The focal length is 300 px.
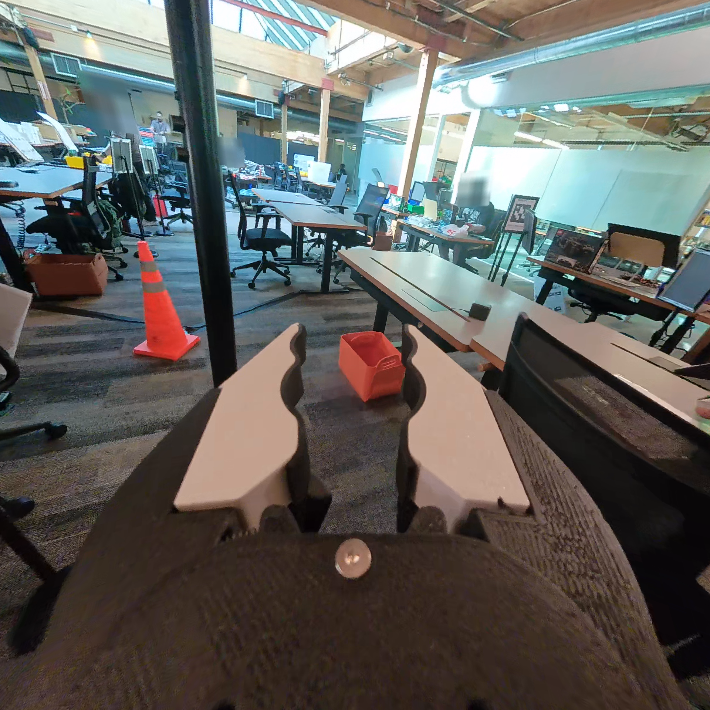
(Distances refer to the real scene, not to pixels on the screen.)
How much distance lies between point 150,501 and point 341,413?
171.7cm

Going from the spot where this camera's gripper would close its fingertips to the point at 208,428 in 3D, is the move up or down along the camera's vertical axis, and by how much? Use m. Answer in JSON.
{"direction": "down", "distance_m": 0.034}

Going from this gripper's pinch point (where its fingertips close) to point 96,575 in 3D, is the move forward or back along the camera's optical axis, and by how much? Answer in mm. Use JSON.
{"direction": "back", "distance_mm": 101}

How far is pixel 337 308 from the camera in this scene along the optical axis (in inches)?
118.00

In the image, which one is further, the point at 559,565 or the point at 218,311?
the point at 218,311

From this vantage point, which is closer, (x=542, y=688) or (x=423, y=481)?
(x=542, y=688)

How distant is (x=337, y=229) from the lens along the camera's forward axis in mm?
2992

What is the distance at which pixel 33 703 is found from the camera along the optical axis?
3.9cm

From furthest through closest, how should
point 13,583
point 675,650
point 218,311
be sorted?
point 13,583
point 675,650
point 218,311

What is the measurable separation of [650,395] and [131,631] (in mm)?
1200

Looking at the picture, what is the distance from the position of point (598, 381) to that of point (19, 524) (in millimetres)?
1789

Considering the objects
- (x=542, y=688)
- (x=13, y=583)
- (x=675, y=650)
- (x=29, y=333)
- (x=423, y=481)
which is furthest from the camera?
(x=29, y=333)

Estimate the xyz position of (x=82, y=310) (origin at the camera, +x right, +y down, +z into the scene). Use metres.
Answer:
(-2.132, -0.351, 2.329)

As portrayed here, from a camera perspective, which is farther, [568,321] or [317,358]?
[317,358]

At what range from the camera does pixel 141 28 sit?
4.447 meters

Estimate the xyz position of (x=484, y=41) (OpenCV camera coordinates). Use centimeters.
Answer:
(207.1, -502.1, 477.3)

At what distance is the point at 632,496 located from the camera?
48.4 cm

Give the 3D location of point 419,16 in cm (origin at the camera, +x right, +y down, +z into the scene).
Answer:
(92.5, -484.8, 427.1)

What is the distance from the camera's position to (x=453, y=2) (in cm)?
417.6

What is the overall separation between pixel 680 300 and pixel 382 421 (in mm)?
1887

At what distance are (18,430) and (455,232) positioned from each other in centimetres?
390.1

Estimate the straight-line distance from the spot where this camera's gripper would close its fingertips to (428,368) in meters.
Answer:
0.059

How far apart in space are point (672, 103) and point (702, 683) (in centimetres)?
537.1

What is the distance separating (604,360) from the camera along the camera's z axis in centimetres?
100.5

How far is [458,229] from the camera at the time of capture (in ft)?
11.723

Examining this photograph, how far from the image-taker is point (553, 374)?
1.921ft

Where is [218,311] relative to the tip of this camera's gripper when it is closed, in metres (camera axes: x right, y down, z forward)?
(-0.251, -0.065, 0.396)
